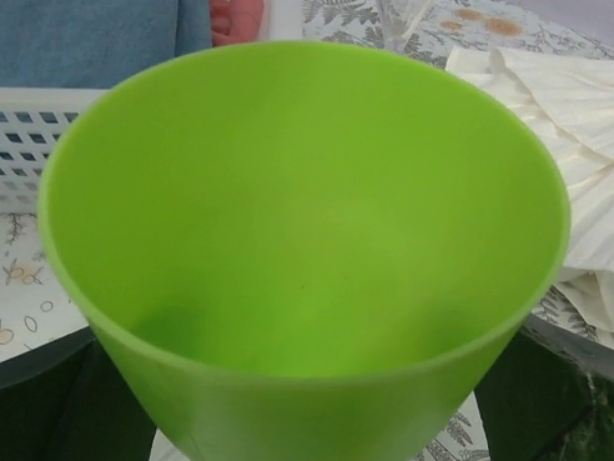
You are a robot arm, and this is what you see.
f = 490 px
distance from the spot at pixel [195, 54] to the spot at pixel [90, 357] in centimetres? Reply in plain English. My estimate is 6.4cm.
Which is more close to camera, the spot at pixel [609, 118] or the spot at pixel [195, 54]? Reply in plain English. I'd say the spot at pixel [195, 54].
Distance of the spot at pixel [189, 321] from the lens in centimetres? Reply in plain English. Close to 13.0cm.
